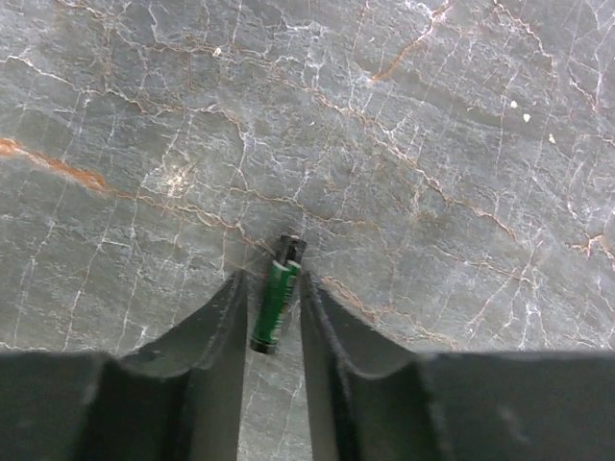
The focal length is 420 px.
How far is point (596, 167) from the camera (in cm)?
16.5
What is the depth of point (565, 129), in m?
0.16
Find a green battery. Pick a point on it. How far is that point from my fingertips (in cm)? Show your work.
Where the fingertips would meet: pixel (274, 278), depth: about 15.0 cm
Green battery: pixel (284, 269), depth: about 14.9 cm
Forward = object depth - fingertip depth = 14.9 - 15.0 = -0.1 cm
Right of the fingertips: about 0.4 cm
Down from the fingertips: about -0.3 cm
Total distance = sqrt(forward^2 + right^2 + down^2) = sqrt((-0.1)^2 + 0.4^2 + (-0.3)^2) = 0.5 cm
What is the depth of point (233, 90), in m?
0.15
